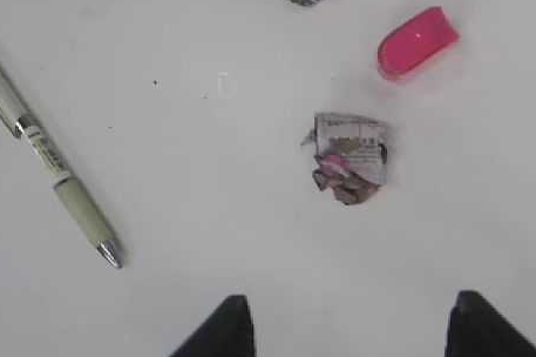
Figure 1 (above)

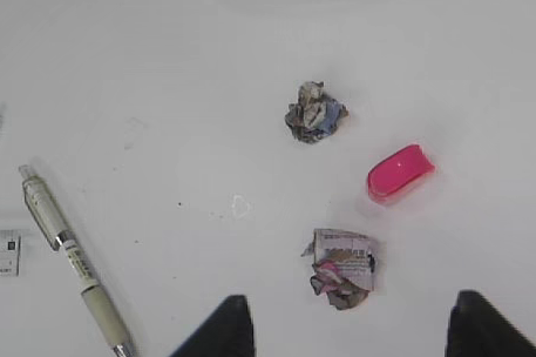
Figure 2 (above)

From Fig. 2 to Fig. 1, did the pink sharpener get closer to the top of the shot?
Yes.
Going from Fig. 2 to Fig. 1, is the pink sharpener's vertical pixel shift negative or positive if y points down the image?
Negative.
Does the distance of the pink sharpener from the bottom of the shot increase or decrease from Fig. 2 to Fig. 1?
Increase.
